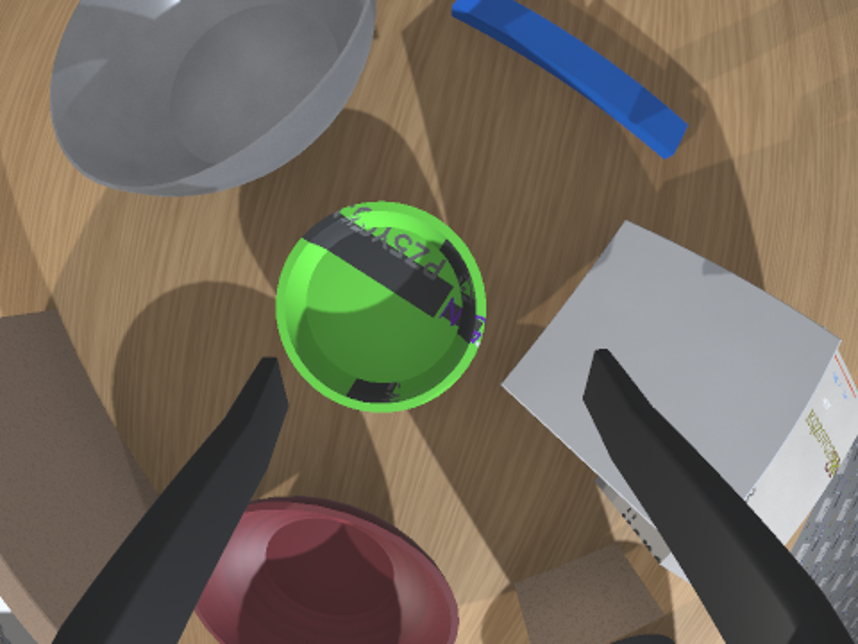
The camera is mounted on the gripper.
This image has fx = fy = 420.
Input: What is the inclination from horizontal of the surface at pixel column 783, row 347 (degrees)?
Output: About 49 degrees
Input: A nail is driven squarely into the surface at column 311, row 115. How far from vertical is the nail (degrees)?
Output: About 86 degrees
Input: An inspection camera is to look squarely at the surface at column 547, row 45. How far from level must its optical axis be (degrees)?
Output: About 89 degrees
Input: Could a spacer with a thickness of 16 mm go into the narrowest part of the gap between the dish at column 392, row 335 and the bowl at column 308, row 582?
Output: Yep
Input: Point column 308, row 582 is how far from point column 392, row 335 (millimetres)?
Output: About 126 mm
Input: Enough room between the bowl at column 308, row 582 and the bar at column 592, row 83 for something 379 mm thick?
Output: Nope
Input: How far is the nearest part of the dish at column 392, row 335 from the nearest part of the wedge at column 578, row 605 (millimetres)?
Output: About 109 mm
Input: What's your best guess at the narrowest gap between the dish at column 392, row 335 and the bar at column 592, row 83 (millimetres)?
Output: About 82 mm
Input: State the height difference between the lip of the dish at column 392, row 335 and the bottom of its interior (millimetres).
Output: About 15 mm
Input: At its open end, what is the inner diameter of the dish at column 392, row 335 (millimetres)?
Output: About 65 mm
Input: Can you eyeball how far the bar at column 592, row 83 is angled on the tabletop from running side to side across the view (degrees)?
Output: About 33 degrees
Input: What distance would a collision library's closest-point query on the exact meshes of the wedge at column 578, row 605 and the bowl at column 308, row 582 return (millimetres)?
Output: About 30 mm
